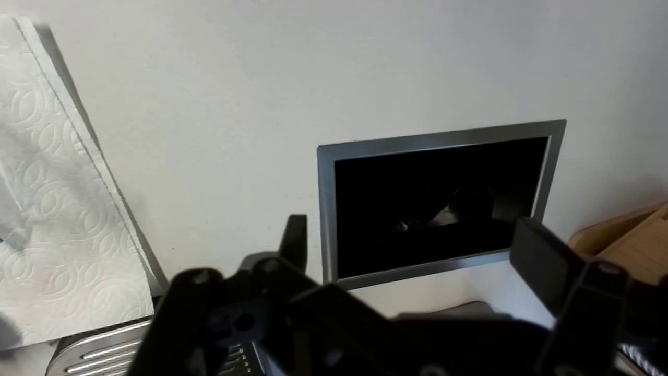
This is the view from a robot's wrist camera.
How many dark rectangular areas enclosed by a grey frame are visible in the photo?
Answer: There is one dark rectangular area enclosed by a grey frame.
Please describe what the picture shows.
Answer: The picture shows a white surface with a black rectangle framed in grey, an embossed white paper towel on the left, a light wooden object on the right, and the black jaws of a gripper in the foreground.
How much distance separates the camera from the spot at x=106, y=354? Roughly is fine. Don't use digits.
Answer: thirty-seven centimetres
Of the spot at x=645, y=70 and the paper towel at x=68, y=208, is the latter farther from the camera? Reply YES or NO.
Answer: NO
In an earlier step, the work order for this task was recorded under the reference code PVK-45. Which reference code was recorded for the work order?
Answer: The code was PVK-45.
